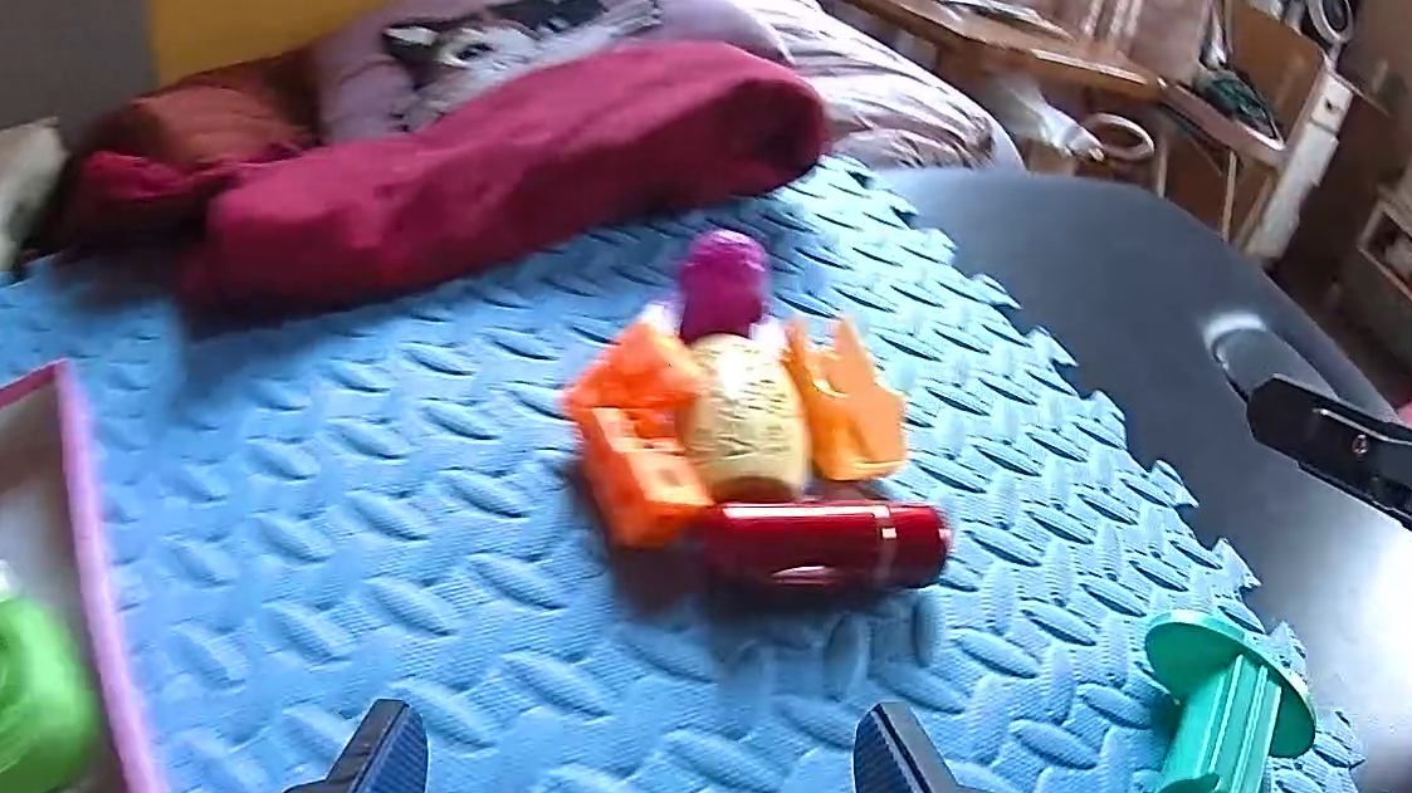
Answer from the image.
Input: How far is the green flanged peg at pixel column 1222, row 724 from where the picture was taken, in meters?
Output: Maybe 0.165 m.
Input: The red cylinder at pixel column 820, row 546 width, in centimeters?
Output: About 2.6 cm across.
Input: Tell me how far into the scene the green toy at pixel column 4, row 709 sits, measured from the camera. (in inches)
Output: 5.2 in or so.
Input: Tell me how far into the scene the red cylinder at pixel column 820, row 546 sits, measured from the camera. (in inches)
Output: Maybe 8.2 in.
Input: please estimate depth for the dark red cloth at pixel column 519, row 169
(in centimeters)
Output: That's 30.6 cm.
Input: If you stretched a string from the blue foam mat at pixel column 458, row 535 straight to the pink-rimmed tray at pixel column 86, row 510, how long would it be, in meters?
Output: Somewhere around 0.116 m.
